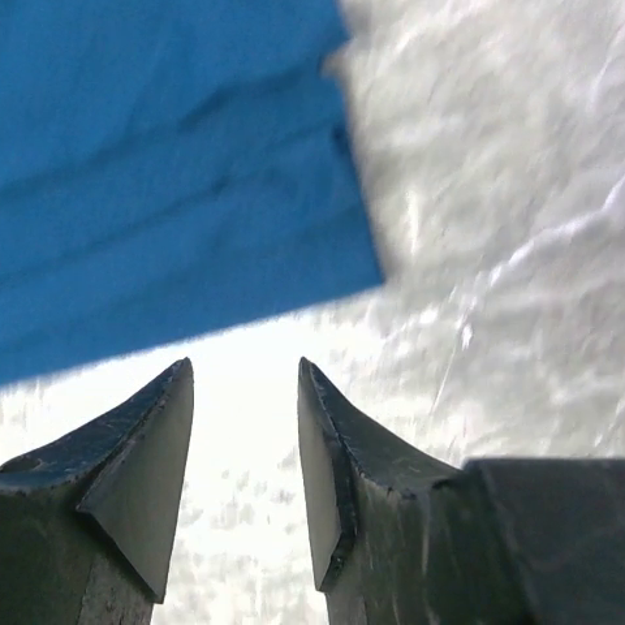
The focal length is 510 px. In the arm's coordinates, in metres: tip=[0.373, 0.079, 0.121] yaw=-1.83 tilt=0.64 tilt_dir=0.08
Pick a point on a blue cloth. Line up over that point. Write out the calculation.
Blue cloth: at (139, 185)
Spot straight below the gripper: (307, 289)
Error right in the image ≈ -0.083 m
Error up in the image ≈ 0.049 m
Image right, in the arm's axes = (cos(yaw), sin(yaw)) = (cos(-1.83), sin(-1.83)) = (-0.256, -0.967)
Image up, in the arm's axes = (-sin(yaw), cos(yaw)) = (0.967, -0.256)
Move = error right × image right + error up × image up = -0.083 × (-0.256, -0.967) + 0.049 × (0.967, -0.256) = (0.069, 0.068) m
New position = tip + move = (0.373, 0.079) + (0.069, 0.068) = (0.442, 0.147) m
Length of the move = √(0.069² + 0.068²) = 0.097 m
Already lined up (within 0.02 m)? 0.097 ≥ 0.02, so no
